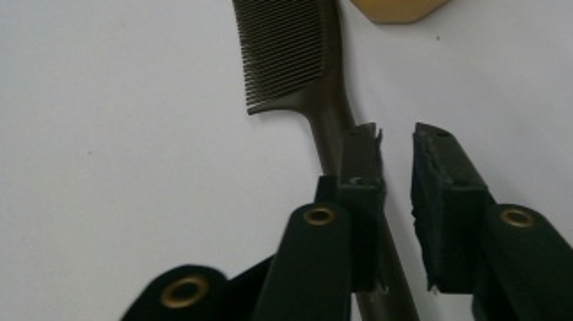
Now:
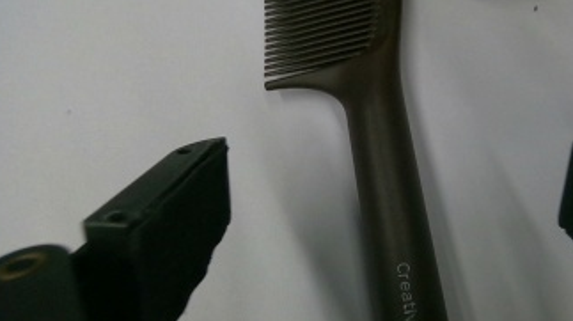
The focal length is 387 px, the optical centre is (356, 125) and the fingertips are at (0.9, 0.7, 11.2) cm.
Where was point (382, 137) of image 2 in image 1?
[336, 133]
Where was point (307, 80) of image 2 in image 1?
[279, 104]
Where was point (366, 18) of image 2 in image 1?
[317, 56]
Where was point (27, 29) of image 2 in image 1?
[52, 94]
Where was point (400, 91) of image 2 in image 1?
[346, 103]
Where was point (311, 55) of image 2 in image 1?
[279, 86]
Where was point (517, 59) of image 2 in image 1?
[428, 74]
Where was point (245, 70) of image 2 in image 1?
[231, 104]
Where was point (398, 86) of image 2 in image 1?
[345, 99]
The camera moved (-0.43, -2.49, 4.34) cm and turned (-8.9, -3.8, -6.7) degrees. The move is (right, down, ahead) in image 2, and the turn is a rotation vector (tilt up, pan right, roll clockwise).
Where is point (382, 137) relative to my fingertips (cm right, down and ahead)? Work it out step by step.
Match in image 1: (336, 133)
Lens distortion: small
Without the rotation = (336, 133) rotated by (8.9, 3.8, 6.7) degrees = (364, 72)
Shift in y = 72 - 137 = -65 px
Pixels from centre = 72 - 125 = -53 px
Depth = (focal length * move down - pixels from centre * move ahead) / shift = (387 * (-2.49) - (-53) * 4.34) / (-65) = (-963.63 - (-230.02)) / (-65) = -733.61 / (-65) = 11.3 cm
Right of the camera = (x - centre x) * depth / focal length = (382 - 356) * 11.3 / 387 = 0.8 cm
Down from the camera = (y - centre y) * depth / focal length = (137 - 125) * 11.3 / 387 = 0.4 cm
Offset = (right, down, depth) - fingertips = (0.8, 0.4, 11.3) - (0.9, 0.7, 11.2) = (-0.1, -0.3, 0.1) cm
Between the fingers? yes
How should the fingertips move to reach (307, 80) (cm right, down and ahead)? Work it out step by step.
Match in image 1: (279, 104)
Lens distortion: small
Without the rotation = (279, 104) rotated by (8.9, 3.8, 6.7) degrees = (310, 36)
Shift in y = 36 - 80 = -44 px
Pixels from centre = 36 - 125 = -89 px
Depth = (focal length * move down - pixels from centre * move ahead) / shift = (387 * (-2.49) - (-89) * 4.34) / (-44) = (-963.63 - (-386.26)) / (-44) = -577.37 / (-44) = 13.1 cm
Right of the camera = (x - centre x) * depth / focal length = (307 - 356) * 13.1 / 387 = -1.7 cm
Down from the camera = (y - centre y) * depth / focal length = (80 - 125) * 13.1 / 387 = -1.5 cm
Offset = (right, down, depth) - fingertips = (-1.7, -1.5, 13.1) - (0.9, 0.7, 11.2) = (-2.6, -2.2, 1.9) cm
Between the fingers? no
